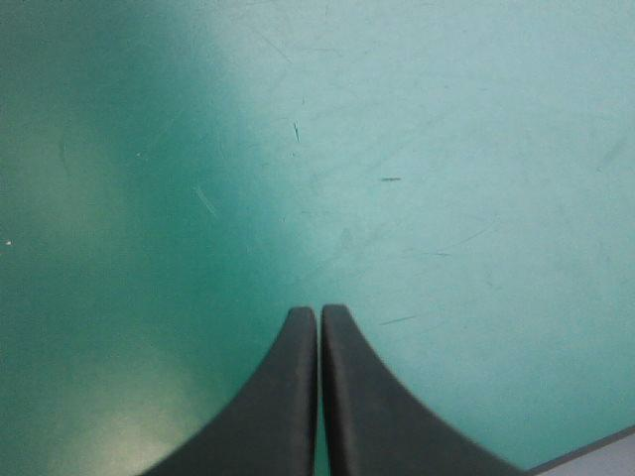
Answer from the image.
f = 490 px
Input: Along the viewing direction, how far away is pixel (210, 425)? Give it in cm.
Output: 7.0 centimetres
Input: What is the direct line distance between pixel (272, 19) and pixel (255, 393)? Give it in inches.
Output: 7.8 inches
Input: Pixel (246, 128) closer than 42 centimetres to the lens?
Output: Yes
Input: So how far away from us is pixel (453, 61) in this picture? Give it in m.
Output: 0.227 metres
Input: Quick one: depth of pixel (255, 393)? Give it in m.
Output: 0.079 metres
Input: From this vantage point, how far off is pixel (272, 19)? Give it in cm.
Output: 23.5 centimetres
